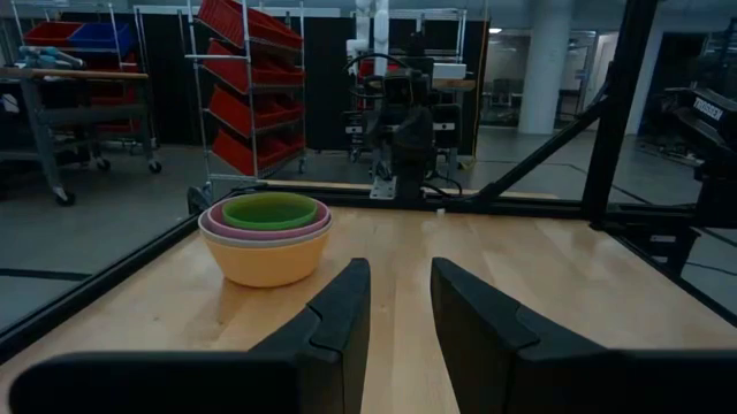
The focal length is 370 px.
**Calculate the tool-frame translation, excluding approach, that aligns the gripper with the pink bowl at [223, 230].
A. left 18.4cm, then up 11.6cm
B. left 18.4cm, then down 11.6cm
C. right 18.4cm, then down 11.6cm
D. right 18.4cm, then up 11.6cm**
B.

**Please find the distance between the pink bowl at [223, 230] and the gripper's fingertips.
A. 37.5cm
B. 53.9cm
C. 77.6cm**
A.

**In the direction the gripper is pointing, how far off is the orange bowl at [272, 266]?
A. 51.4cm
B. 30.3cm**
B.

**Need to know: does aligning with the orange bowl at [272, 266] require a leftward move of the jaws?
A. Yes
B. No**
A.

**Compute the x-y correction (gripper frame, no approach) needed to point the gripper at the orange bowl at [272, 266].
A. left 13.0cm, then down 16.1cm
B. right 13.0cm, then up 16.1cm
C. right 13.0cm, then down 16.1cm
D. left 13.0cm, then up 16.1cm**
A.

